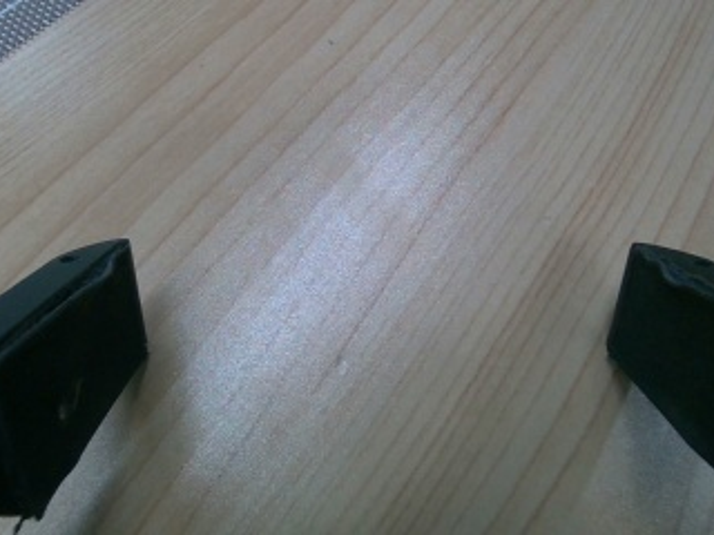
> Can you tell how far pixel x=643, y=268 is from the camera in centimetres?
8.0
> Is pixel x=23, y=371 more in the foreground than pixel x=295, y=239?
yes
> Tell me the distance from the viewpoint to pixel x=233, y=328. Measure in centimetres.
9.8
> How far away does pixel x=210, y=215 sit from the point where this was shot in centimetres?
10.8
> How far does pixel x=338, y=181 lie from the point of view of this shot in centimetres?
11.3
